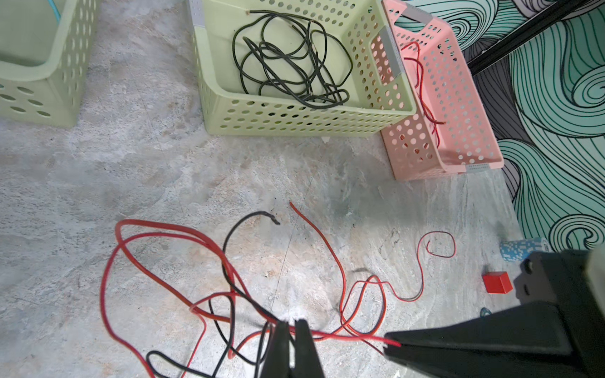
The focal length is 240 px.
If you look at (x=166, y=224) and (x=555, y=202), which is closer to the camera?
(x=166, y=224)

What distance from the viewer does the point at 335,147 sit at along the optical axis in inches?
14.57

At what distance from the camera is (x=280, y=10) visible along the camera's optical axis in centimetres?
37.2

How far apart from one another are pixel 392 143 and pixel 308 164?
168mm

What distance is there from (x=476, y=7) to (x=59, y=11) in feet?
2.617

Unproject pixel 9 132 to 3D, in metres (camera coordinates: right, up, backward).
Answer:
(-0.243, 0.044, -0.188)

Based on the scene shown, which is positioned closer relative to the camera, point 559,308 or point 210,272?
point 559,308

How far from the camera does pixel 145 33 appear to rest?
27.0cm

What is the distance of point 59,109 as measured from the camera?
0.181 meters

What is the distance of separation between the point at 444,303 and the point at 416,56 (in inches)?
19.09

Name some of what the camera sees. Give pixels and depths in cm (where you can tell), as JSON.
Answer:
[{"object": "black strand", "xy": [226, 242]}, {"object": "tiny red block", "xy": [496, 282], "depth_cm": 44.6}]

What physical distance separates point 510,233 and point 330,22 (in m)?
0.581

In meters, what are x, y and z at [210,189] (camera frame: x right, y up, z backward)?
(-0.101, -0.001, -0.259)

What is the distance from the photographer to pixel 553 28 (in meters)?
0.627

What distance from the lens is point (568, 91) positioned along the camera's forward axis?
0.601m

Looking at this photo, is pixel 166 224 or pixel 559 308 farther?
pixel 166 224

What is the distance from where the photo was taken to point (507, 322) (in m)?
0.126

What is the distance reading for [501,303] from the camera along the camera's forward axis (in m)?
0.472
